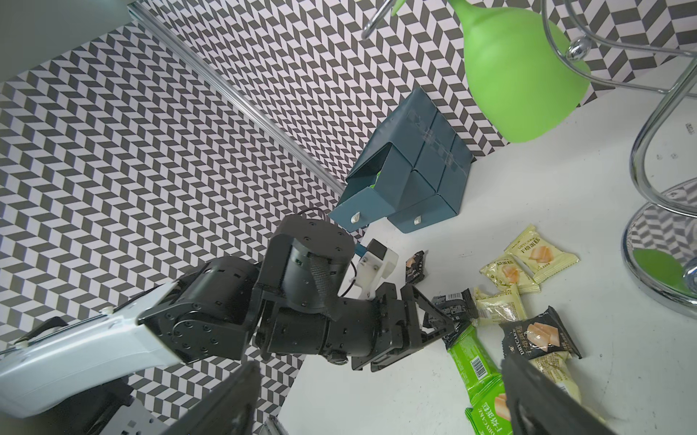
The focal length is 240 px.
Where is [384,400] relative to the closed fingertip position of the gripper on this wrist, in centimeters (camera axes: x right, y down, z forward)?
(2.9, 21.6, 30.4)

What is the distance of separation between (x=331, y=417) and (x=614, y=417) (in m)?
0.430

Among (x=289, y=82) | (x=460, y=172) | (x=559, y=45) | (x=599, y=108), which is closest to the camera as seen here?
(x=559, y=45)

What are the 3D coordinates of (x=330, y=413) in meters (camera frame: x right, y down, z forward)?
(-0.065, 0.345, 0.478)

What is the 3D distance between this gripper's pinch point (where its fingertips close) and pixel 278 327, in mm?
158

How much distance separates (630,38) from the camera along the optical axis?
37.5cm

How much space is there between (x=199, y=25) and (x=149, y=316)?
0.833 metres

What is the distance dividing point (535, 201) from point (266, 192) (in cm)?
79.4

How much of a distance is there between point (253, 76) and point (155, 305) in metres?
0.756

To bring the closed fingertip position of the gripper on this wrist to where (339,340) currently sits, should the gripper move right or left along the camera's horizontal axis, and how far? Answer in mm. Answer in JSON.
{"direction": "left", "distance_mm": 29}

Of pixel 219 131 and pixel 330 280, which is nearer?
pixel 330 280

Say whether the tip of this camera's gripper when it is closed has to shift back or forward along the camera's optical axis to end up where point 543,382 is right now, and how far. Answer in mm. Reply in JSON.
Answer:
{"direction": "back", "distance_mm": 18}

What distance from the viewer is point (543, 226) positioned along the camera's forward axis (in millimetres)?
364

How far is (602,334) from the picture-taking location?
0.810 feet

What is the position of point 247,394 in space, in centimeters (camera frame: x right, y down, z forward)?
(-4.1, 5.5, 8.5)

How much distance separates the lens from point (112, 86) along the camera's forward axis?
2.209 ft

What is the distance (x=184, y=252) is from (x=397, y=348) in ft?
2.366

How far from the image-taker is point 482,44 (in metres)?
0.208

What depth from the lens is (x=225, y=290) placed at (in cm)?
21.2

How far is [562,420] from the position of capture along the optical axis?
65 millimetres

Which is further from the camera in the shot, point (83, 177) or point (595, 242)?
point (83, 177)

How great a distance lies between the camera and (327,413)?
48.5cm

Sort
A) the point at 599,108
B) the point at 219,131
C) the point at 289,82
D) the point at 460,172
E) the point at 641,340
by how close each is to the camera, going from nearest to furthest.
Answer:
the point at 641,340, the point at 599,108, the point at 460,172, the point at 289,82, the point at 219,131

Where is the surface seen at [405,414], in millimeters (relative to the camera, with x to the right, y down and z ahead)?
(61, 260, 359)

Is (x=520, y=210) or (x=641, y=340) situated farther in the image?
(x=520, y=210)

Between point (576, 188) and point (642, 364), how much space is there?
0.756 feet

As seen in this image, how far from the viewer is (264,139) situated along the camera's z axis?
2.954 ft
